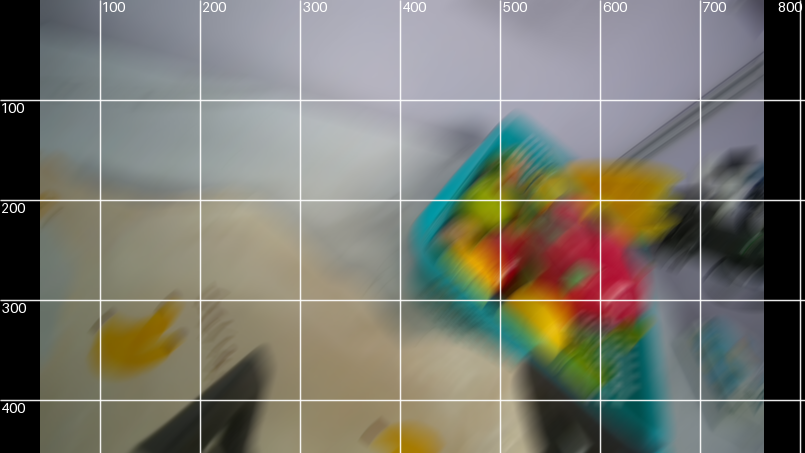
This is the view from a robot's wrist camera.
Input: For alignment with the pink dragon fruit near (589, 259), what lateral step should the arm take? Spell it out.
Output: One hundred ninety-five millimetres to the right.
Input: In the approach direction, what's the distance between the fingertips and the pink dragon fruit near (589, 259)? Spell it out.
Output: One hundred forty-seven millimetres.
